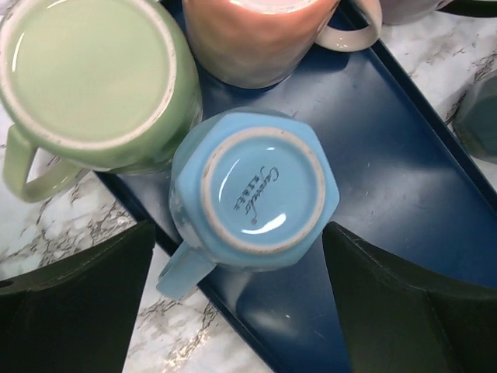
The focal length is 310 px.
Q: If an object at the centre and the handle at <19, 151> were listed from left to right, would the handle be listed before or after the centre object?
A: before
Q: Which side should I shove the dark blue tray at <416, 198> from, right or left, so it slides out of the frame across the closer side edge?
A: left
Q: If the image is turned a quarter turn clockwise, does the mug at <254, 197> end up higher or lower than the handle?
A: lower
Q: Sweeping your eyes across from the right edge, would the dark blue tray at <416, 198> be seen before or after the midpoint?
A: before
